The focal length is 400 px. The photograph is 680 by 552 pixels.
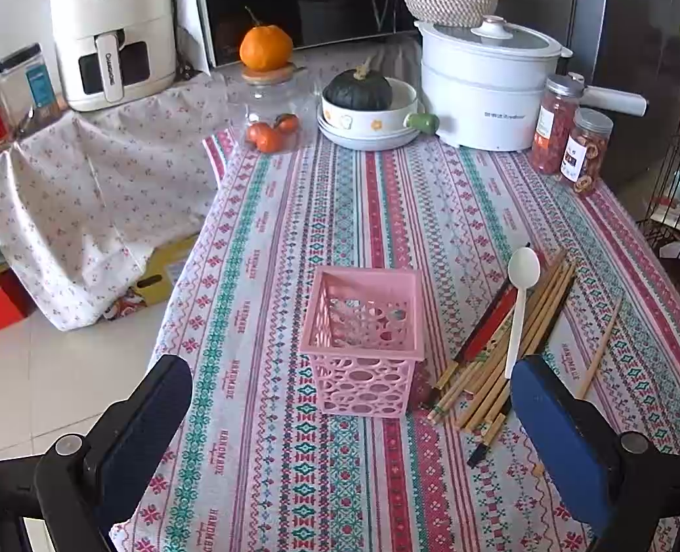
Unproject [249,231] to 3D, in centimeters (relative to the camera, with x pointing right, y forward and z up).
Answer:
(-11.1, 48.6, 5.4)

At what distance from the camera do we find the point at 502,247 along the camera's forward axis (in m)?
0.453

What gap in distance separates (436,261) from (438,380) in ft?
0.494

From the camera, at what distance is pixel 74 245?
654 mm

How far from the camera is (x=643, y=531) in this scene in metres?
0.044

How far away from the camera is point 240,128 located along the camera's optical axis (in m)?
0.607

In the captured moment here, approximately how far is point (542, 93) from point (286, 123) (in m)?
0.420

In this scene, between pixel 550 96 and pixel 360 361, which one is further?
pixel 550 96

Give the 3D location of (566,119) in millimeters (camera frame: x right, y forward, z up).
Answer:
(325, 482, 220)

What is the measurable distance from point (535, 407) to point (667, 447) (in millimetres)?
308

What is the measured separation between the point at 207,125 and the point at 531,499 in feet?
2.514

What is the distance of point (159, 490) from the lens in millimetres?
268

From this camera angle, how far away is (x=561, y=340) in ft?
1.151

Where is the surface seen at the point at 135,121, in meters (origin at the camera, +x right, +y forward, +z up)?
(-0.379, 0.632, 0.276)

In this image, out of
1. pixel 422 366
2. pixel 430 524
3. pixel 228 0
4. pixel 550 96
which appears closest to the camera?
pixel 430 524

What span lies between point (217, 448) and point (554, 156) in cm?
57.7

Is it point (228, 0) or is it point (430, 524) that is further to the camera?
point (228, 0)

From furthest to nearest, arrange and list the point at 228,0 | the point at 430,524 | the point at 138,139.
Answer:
1. the point at 138,139
2. the point at 228,0
3. the point at 430,524

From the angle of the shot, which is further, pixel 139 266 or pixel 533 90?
pixel 139 266

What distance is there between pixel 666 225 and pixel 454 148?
41.4 cm

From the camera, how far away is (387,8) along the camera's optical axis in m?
0.681

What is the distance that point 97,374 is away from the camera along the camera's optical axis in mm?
703

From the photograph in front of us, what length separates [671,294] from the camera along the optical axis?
0.362 meters
